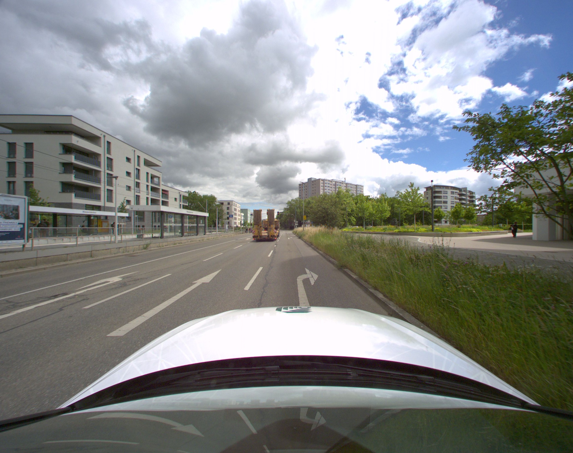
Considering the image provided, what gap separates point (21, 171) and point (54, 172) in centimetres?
493

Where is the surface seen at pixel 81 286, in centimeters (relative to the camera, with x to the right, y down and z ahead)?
(-586, 169, 600)

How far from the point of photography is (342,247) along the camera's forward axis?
9663 mm

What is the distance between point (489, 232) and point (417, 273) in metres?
34.7

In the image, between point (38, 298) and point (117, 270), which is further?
point (117, 270)

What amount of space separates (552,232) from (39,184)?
59.9 metres

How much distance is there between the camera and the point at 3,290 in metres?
5.68

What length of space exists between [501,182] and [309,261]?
22.2 feet

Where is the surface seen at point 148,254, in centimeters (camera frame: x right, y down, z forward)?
(-897, 183, 1350)

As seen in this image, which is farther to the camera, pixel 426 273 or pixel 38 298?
pixel 38 298

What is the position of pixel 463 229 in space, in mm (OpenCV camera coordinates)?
(21470, 578, 26626)

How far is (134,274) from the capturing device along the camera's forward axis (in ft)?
24.1

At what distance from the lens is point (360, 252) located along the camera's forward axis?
7.14 metres

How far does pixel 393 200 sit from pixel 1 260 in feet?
218

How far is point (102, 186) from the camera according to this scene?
3769cm

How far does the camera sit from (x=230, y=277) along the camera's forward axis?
663 cm

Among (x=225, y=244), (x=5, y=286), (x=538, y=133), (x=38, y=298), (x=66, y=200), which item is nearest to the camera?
(x=538, y=133)

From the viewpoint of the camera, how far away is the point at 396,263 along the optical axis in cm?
468

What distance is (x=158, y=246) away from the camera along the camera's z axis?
1700 centimetres

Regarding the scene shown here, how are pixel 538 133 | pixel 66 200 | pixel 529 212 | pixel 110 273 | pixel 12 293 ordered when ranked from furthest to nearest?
pixel 66 200
pixel 110 273
pixel 12 293
pixel 529 212
pixel 538 133

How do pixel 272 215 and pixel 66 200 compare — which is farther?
pixel 66 200

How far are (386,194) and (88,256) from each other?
6627 centimetres

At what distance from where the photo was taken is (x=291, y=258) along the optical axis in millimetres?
10490
